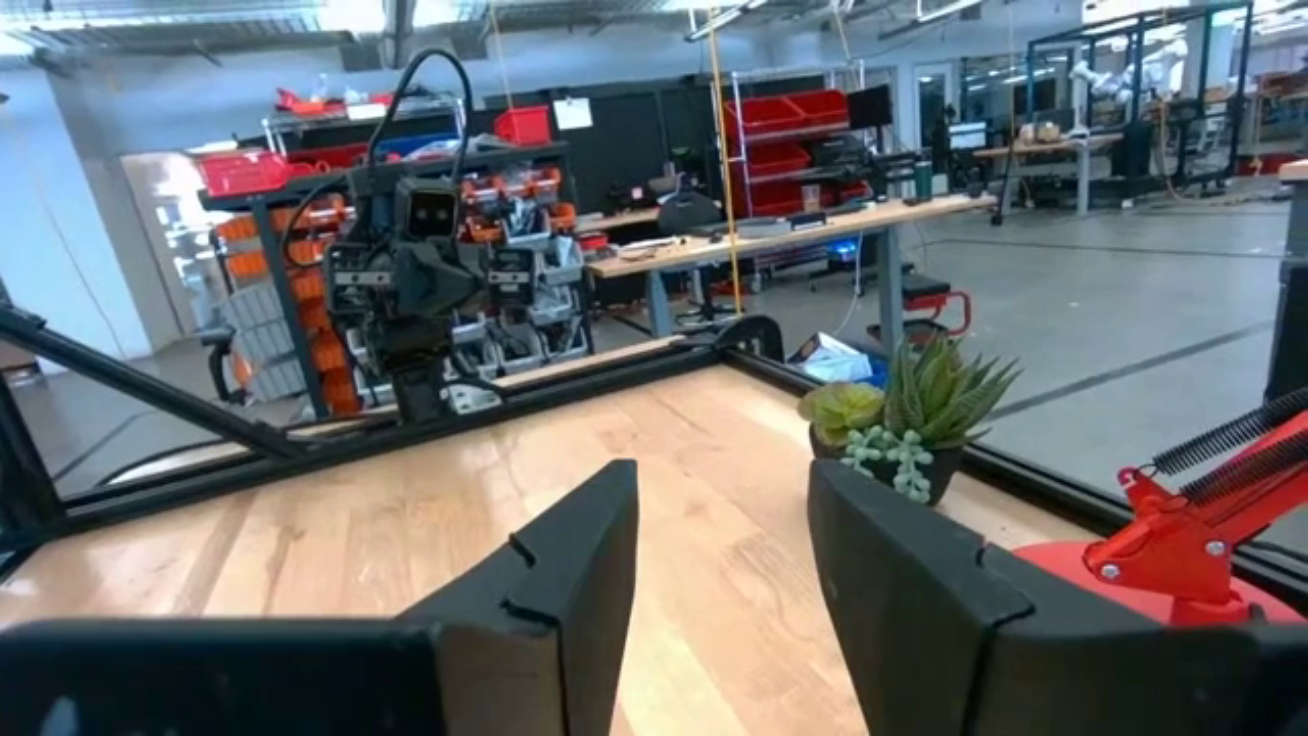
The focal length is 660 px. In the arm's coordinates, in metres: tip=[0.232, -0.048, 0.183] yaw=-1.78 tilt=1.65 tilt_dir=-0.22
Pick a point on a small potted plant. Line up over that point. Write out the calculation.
Small potted plant: pixel (943, 395)
Spot straight below the gripper: below the picture
Error right in the picture ≈ 0.150 m
Error up in the picture ≈ 0.287 m
Picture right, in the arm's axes = (cos(yaw), sin(yaw)) = (cos(-1.78), sin(-1.78)) = (-0.208, -0.978)
Picture up, in the arm's axes = (-sin(yaw), cos(yaw)) = (0.978, -0.208)
Move = error right * picture right + error up * picture up = 0.150 * (-0.208, -0.978) + 0.287 * (0.978, -0.208) = (0.249, -0.206) m
Target = tip + move = (0.232, -0.048) + (0.249, -0.206) = (0.481, -0.254) m
Length of the move = sqrt(0.249^2 + (-0.206)^2) = 0.323 m
Lined up before the move (within 0.02 m)? 0.323 >= 0.02, so no
